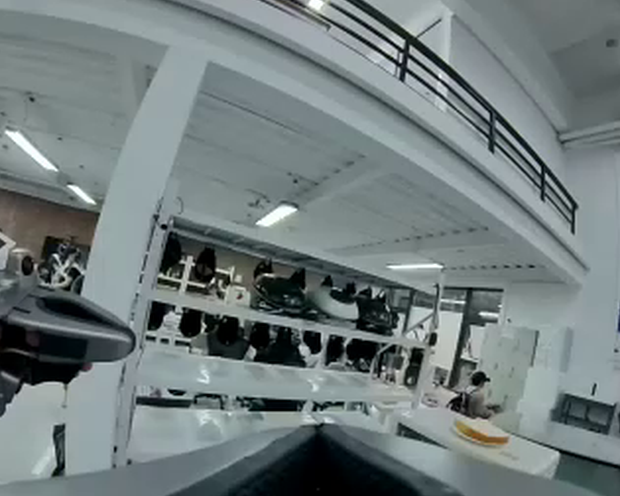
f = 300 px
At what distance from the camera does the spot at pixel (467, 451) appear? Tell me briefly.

0.52 m or so.

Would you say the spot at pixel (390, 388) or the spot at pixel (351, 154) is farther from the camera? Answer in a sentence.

I'd go with the spot at pixel (351, 154).

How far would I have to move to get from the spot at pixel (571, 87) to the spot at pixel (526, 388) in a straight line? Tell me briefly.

Around 4.93 m.

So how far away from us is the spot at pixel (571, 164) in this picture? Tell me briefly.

3.92 m.

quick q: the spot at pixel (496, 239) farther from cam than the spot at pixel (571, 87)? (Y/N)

N

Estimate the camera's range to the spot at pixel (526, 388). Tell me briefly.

About 3.33 m from the camera.

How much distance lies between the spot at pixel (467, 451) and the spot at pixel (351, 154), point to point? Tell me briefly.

~2.38 m

